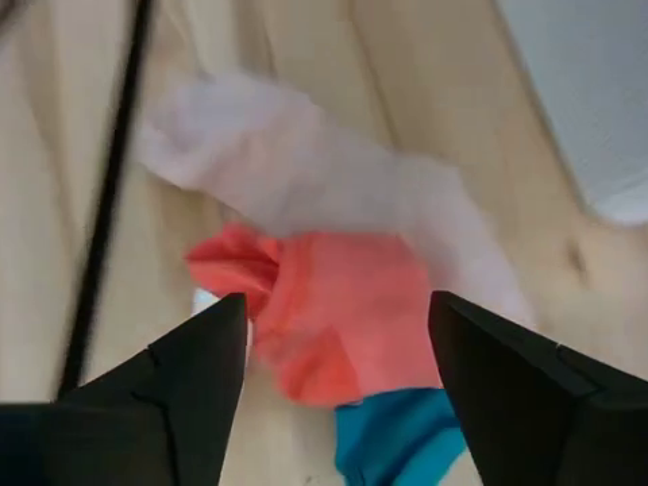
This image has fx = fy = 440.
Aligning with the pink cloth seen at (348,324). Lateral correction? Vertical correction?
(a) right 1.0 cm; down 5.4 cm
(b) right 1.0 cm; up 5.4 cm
a
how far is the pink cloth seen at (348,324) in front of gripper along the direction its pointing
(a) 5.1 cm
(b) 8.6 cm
b
